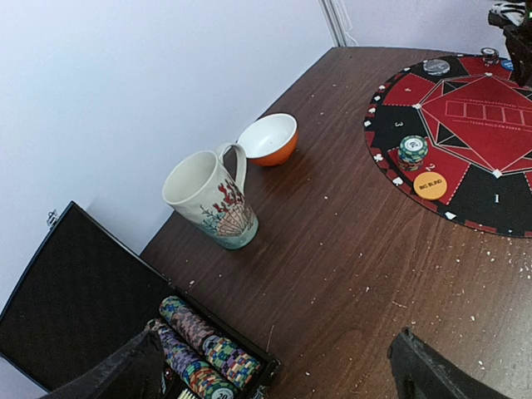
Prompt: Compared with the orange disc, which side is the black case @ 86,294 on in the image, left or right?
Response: left

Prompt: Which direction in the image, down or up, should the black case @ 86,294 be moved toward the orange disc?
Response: up

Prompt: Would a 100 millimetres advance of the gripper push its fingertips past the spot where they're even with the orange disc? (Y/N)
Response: N

